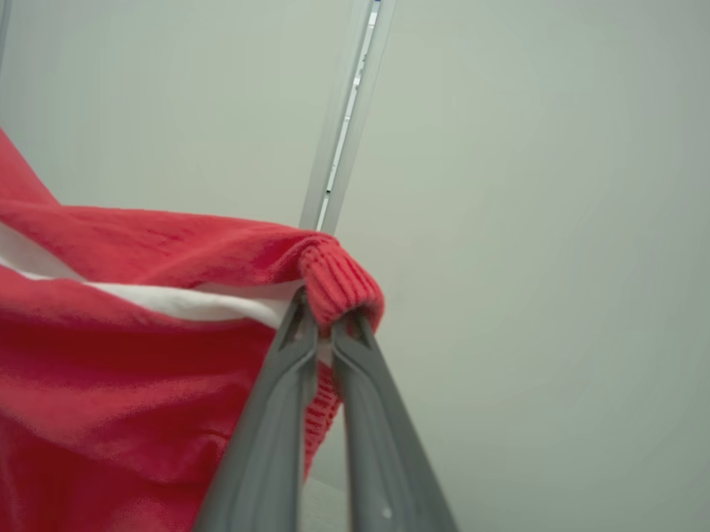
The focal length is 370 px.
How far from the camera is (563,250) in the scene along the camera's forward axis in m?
0.69

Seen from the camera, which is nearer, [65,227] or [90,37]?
[65,227]

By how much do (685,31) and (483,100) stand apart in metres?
0.35

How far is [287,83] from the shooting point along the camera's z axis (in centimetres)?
74.1

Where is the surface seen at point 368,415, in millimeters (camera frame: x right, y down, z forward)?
(2, 27, 66)

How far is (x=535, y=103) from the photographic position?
0.69 metres

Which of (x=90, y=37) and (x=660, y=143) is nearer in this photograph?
(x=660, y=143)

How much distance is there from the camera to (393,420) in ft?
0.21

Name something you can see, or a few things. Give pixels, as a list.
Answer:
- garment (58,355)

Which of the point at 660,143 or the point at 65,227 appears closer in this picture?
the point at 65,227

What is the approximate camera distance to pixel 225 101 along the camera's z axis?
0.76m

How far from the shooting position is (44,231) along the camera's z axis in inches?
4.57

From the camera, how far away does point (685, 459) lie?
2.199 feet

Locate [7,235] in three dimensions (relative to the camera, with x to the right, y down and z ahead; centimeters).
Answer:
(-12.7, -1.1, 11.7)

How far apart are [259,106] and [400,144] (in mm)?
307

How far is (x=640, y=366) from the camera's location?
67.7 centimetres

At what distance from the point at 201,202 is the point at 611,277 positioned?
81.3cm

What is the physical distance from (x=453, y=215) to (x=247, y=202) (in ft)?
1.39
